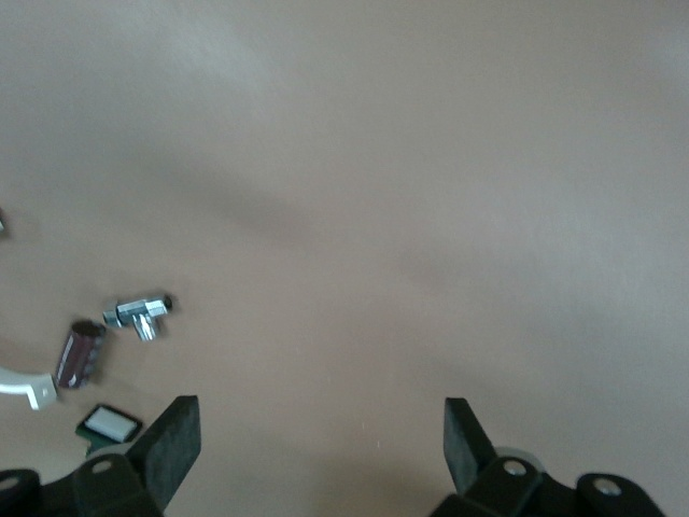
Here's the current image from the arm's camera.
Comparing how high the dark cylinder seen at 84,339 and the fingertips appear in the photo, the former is higher.
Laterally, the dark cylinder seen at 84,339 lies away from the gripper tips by 23.2 centimeters left.
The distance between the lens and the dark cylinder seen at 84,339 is 38.0 centimeters.
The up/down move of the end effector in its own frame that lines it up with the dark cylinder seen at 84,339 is 2.7 centimeters down.
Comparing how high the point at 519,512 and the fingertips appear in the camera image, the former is lower.
